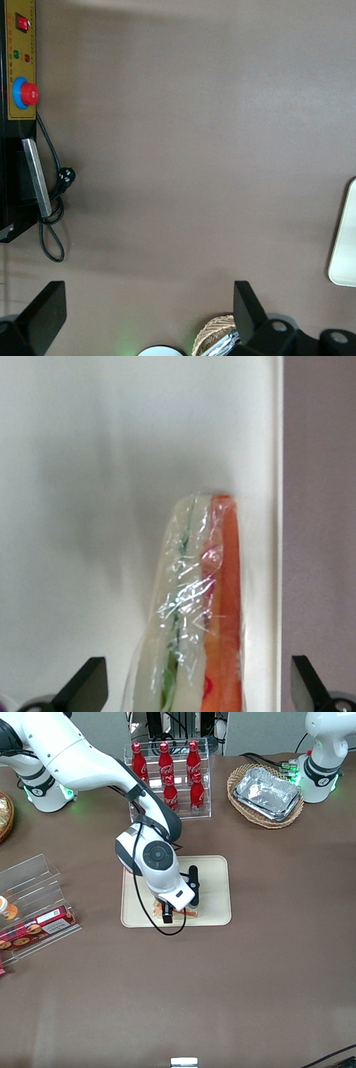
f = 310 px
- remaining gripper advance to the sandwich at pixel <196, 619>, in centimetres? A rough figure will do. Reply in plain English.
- Something like 1 cm.
